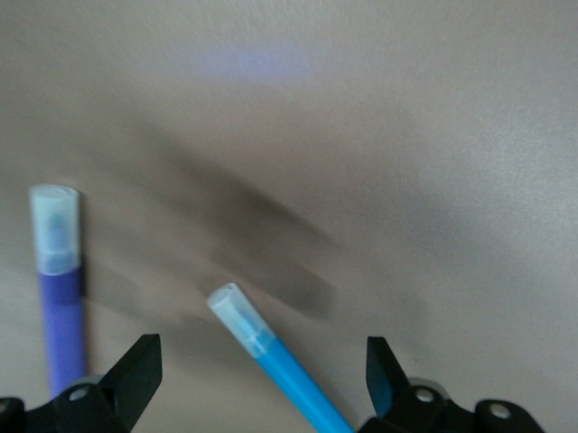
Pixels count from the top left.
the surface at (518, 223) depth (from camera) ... 151 millimetres
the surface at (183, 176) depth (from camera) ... 143 millimetres
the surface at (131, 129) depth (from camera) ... 135 millimetres
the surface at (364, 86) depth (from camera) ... 129 millimetres
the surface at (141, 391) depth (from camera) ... 129 millimetres
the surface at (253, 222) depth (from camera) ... 151 millimetres
